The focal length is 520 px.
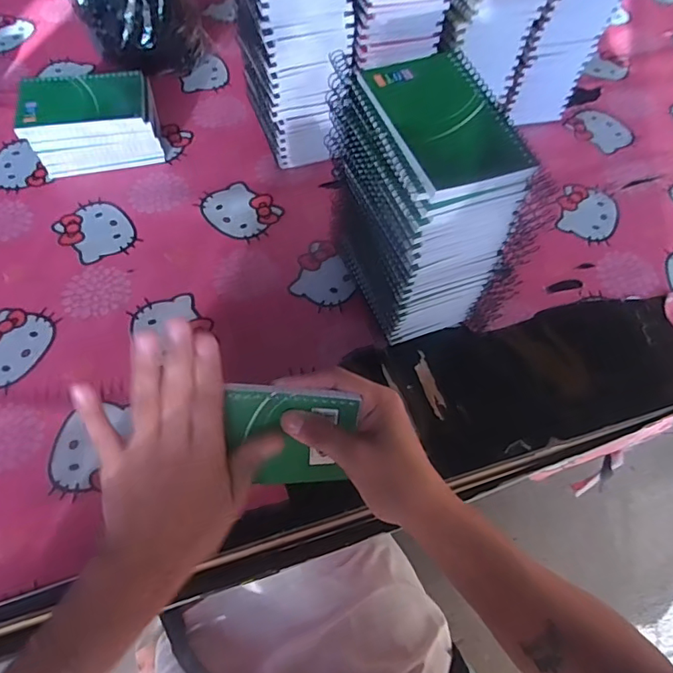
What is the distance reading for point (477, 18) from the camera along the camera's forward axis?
52.4 cm

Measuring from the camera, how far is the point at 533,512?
1303 mm

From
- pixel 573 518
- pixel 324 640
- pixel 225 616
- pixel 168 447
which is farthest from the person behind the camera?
pixel 573 518

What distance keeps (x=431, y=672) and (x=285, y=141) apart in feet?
1.876

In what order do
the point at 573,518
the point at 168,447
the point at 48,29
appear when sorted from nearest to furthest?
the point at 168,447 < the point at 48,29 < the point at 573,518

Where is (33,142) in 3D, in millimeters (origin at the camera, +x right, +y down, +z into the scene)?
(-332, -213, 571)

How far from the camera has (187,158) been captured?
638 millimetres

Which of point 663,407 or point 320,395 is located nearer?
point 320,395

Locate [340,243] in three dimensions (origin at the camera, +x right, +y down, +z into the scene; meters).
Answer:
(0.004, -0.099, 0.557)

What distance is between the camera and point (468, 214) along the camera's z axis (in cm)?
37.4

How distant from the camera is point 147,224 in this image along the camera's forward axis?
0.580 metres

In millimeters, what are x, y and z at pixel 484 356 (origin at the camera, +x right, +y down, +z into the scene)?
(144, 19, 511)

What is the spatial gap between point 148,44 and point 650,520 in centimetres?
153.2

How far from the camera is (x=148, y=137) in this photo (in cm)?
60.1

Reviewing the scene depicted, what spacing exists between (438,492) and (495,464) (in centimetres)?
13.4

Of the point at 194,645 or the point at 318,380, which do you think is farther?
the point at 194,645

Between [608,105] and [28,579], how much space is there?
86.0 cm

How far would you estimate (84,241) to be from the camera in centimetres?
56.5

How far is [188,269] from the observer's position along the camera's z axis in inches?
21.66

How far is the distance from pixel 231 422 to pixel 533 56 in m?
0.539

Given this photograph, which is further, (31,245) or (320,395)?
(31,245)

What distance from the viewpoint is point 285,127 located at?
0.585 metres

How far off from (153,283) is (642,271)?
0.530 metres
